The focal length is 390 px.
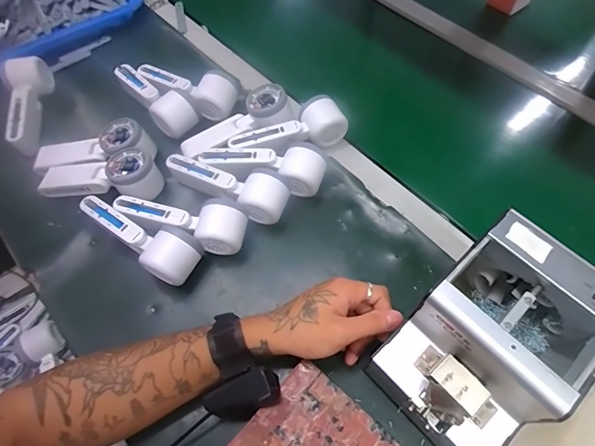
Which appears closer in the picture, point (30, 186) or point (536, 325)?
point (536, 325)

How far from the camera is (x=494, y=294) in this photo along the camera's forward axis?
1.320 feet

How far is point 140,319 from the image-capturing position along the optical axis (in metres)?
0.47

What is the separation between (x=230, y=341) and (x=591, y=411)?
1.233 ft

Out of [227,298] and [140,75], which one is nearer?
[227,298]

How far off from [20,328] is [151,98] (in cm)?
47.4

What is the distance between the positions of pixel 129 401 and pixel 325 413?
0.18 metres

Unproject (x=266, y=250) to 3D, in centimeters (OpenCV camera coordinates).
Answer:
(-3.9, 3.5, 49.7)

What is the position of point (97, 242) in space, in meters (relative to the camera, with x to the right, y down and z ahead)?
(-0.258, 0.025, 0.511)

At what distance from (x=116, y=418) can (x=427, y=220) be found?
40.6cm

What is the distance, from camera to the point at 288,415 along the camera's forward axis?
14.56 inches

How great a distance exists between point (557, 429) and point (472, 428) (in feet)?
0.29

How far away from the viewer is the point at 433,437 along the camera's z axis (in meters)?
0.38

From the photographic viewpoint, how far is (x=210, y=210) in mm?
469

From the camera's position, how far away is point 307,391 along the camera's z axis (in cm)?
37.8

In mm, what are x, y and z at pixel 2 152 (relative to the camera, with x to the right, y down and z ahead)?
(-405, -97, 549)

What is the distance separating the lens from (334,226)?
0.51 metres

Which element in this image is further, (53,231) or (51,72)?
(51,72)

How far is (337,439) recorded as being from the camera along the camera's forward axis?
355 mm

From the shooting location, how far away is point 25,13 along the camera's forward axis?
66.5 cm

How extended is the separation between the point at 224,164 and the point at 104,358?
0.26 metres

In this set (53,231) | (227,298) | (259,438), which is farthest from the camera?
(53,231)

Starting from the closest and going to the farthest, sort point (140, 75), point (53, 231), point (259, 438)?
point (259, 438) < point (53, 231) < point (140, 75)
